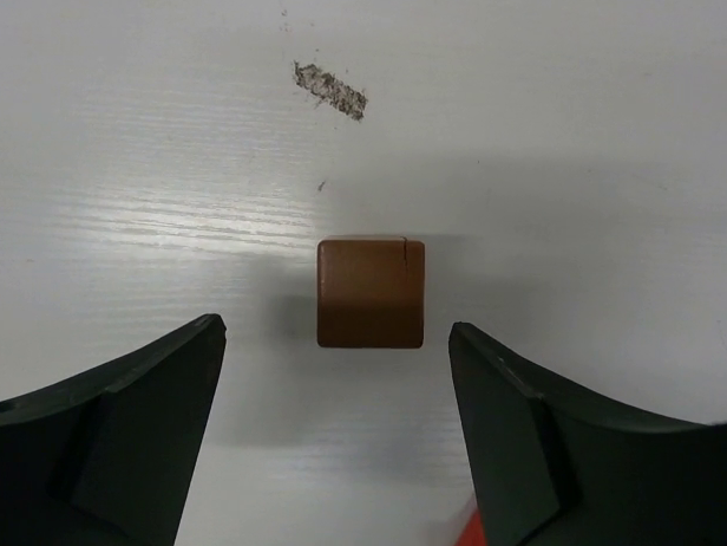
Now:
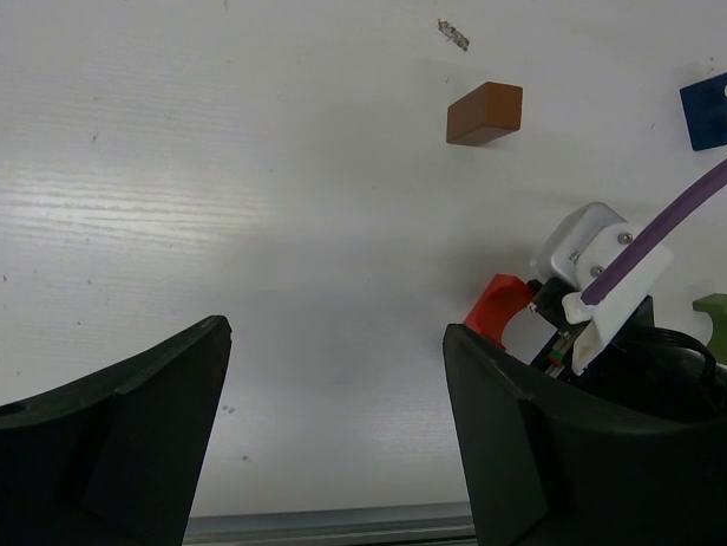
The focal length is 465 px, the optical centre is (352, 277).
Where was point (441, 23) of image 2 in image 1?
[302, 69]
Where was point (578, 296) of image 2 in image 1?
moved
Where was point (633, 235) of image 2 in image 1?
moved
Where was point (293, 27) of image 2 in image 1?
[1, 127]
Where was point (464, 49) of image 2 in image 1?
[355, 116]
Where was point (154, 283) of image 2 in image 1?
out of view
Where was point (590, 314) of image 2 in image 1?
out of view
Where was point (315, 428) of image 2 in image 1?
out of view
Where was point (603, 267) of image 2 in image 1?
moved
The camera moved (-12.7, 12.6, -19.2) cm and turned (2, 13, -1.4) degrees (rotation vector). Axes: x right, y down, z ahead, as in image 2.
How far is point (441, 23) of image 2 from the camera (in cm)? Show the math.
In image 1: (302, 69)
Lens distortion: small
With the camera's turn undone = (302, 69) rotated by (-2, -13, 1.4) degrees = (198, 76)
Disparity in x = 198 − 441 = -243 px
Pixels from centre = 198 − 352 = -154 px
Depth = (focal length × move right − pixels from centre × move ahead) / disparity = (465 × (-12.7) − (-154) × (-19.2)) / (-243) = (-5905.5 − 2956.8) / (-243) = -8862.3 / (-243) = 36.5 cm
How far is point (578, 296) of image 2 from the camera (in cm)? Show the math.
In image 1: it moved, so can't triangulate
Depth ≈ 20.2 cm
